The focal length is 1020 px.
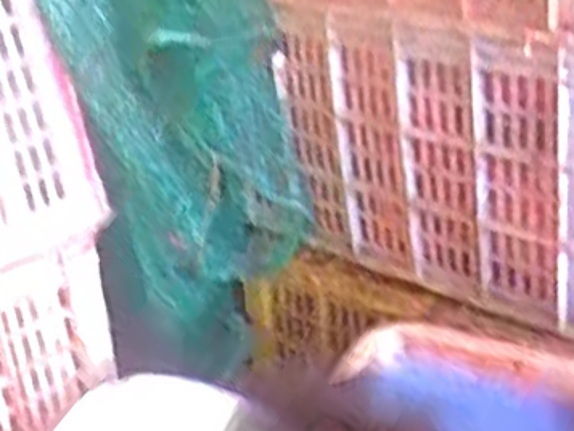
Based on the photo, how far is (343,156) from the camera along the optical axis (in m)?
1.06

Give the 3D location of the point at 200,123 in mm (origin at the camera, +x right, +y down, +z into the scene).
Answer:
(-87, -93, 1027)

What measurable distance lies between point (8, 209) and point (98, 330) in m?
0.18

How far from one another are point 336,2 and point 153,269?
1.236 feet

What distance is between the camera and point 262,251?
3.828ft

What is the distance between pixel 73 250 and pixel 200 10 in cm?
28.6

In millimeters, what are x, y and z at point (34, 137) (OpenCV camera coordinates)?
(-253, -78, 1037)

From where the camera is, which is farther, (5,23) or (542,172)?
(5,23)

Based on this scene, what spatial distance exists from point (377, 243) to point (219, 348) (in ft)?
0.78

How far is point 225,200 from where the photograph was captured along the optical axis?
1.07m

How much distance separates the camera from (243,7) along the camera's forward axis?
104.2 cm

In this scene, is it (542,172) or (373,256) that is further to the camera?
(373,256)

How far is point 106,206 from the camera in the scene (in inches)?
44.28

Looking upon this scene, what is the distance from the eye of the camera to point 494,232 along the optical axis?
0.96 m

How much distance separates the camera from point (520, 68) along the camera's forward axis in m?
0.85

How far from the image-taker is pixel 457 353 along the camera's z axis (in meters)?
0.90

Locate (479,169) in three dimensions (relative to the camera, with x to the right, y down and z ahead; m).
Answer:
(0.177, -0.042, 0.932)

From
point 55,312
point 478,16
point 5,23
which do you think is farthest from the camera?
point 55,312

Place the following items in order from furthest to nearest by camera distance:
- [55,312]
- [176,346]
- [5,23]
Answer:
[176,346] → [55,312] → [5,23]

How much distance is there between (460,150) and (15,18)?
443 millimetres

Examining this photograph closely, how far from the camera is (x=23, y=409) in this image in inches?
42.90

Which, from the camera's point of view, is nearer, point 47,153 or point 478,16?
point 478,16

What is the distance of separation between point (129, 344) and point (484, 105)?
56.8 cm
